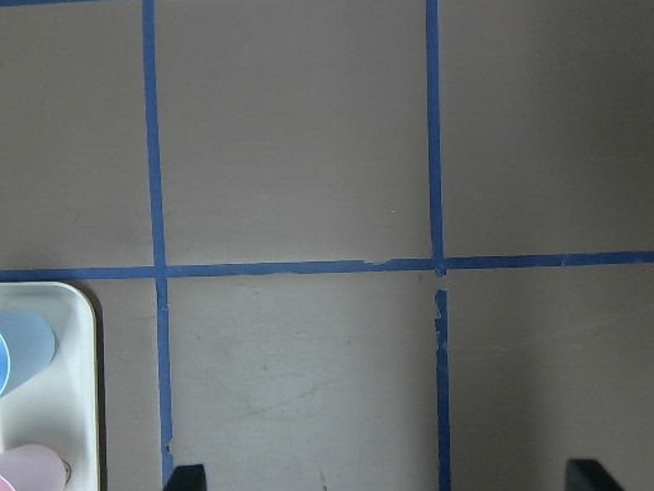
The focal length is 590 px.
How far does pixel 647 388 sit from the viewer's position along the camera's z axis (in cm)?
48.3

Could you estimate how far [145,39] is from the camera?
0.51 meters

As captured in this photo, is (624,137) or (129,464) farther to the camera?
(129,464)

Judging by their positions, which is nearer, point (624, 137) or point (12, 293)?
point (624, 137)

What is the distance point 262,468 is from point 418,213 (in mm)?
257

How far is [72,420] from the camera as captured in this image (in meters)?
0.51

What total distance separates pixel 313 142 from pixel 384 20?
116 mm

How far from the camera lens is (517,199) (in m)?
0.49

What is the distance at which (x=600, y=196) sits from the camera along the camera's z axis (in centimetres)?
48.3

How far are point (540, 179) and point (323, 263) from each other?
0.633 ft

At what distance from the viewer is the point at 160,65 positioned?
0.51m

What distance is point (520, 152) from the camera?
487mm

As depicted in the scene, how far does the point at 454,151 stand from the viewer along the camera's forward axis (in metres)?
0.49

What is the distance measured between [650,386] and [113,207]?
0.48m

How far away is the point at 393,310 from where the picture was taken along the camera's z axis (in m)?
0.49

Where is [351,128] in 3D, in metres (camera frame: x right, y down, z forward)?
(0.021, -0.098, 0.495)

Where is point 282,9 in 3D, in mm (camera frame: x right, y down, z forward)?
(-37, -197, 498)

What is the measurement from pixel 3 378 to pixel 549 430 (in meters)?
0.44

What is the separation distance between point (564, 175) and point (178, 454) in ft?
1.33

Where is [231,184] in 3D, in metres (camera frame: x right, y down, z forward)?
(-0.081, -0.052, 0.503)
